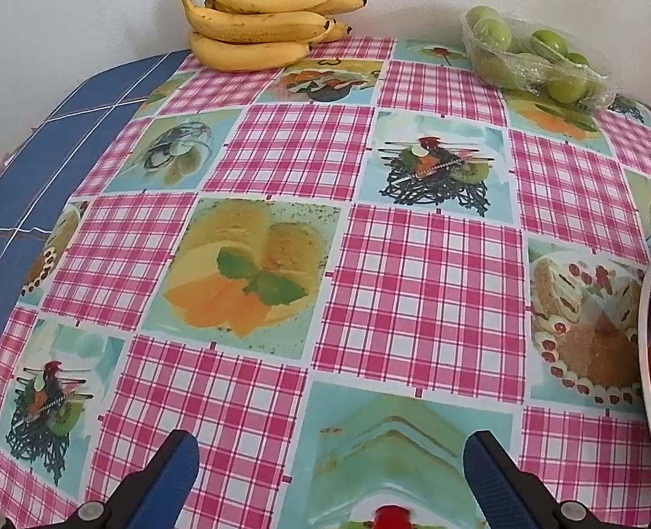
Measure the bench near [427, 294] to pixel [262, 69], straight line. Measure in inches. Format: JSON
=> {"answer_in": 13.9}
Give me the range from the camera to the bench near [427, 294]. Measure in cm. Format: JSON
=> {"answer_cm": 22.1}
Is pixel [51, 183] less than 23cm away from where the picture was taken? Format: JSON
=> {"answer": false}
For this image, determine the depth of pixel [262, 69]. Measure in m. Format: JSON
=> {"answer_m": 0.411}
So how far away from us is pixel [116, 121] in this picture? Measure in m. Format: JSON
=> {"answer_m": 0.405}
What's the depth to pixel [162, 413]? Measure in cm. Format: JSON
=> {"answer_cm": 19.4}
